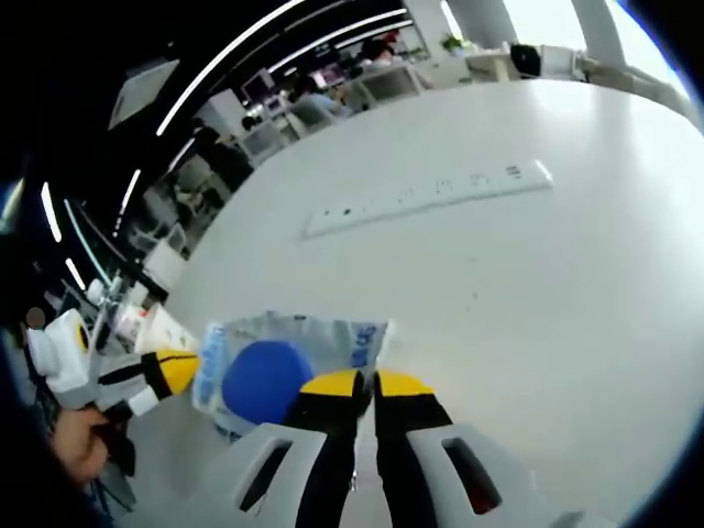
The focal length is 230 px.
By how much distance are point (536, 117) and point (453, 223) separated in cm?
32.2

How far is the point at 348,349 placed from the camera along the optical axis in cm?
14.3

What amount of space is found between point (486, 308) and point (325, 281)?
14.3 centimetres

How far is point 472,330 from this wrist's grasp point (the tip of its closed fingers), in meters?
0.060

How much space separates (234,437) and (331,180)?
0.367 metres

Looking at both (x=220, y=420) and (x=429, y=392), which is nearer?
(x=429, y=392)

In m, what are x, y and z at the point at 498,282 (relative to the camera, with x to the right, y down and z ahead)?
(0.095, 0.010, 0.143)

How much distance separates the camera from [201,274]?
38.5 centimetres

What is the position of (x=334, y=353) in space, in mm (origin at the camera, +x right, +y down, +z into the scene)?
(-19, 57, 147)

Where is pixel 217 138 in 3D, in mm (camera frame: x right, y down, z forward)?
(-2058, -1831, 2423)

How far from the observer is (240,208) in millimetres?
525

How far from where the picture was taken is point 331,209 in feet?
0.971

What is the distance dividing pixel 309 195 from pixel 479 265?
29.1 cm

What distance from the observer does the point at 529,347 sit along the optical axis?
0.352ft

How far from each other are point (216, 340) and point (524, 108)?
2.033 ft

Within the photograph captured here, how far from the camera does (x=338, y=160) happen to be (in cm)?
41.7

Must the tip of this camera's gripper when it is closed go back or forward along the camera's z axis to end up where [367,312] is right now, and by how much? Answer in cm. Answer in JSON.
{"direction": "forward", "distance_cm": 4.7}

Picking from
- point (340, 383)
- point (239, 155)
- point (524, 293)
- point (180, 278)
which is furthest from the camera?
point (239, 155)

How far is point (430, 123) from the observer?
36.6cm

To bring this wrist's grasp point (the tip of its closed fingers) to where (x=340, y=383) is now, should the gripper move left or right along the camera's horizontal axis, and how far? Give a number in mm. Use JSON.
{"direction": "left", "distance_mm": 21}

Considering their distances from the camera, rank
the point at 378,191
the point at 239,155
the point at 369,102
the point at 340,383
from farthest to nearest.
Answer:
the point at 239,155
the point at 369,102
the point at 378,191
the point at 340,383

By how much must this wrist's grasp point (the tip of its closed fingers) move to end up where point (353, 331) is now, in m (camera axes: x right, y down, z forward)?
(-0.018, -0.014, 0.020)

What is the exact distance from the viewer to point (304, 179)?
0.424 m

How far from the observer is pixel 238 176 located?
278.0cm

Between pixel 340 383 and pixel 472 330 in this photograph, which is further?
pixel 472 330

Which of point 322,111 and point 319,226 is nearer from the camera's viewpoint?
point 319,226

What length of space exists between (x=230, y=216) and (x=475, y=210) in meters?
0.570
